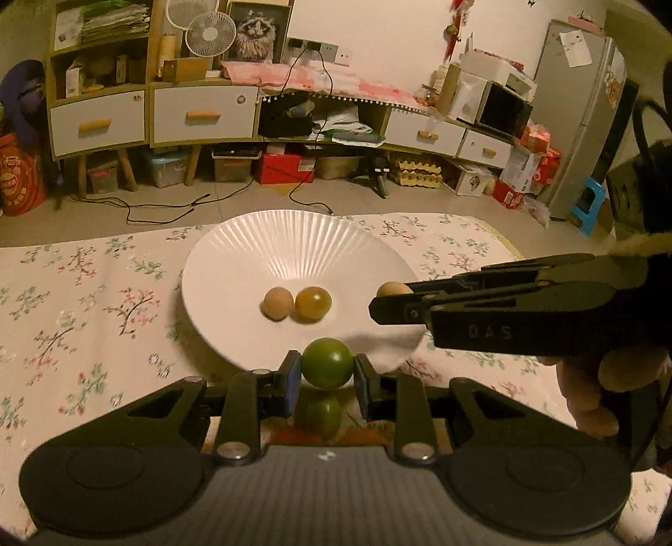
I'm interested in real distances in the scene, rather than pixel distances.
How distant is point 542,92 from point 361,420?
93.47 inches

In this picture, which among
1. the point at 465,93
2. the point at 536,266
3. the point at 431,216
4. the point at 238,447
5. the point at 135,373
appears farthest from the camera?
the point at 465,93

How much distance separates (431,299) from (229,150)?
3.638 ft

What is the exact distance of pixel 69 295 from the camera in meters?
0.23

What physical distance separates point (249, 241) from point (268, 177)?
956 millimetres

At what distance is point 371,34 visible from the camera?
1081 mm

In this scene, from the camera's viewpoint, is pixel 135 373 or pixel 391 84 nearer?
pixel 135 373

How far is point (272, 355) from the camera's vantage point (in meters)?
0.22

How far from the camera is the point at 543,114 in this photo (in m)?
1.47

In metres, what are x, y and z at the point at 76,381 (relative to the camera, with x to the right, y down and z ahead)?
(-0.196, 0.074, 0.178)

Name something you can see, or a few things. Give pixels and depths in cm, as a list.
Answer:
- plate (235,261): 28.1 cm
- fruit (328,363): 14.7 cm

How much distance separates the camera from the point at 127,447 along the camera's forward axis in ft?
0.17

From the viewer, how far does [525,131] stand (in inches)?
55.35

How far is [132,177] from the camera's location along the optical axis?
0.95m

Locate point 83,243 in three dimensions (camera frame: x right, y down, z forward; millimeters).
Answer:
(-280, -51, 278)

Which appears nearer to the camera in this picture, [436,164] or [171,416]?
[171,416]

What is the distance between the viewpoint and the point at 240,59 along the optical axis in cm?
97.8

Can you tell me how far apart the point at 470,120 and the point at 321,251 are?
143.3 cm
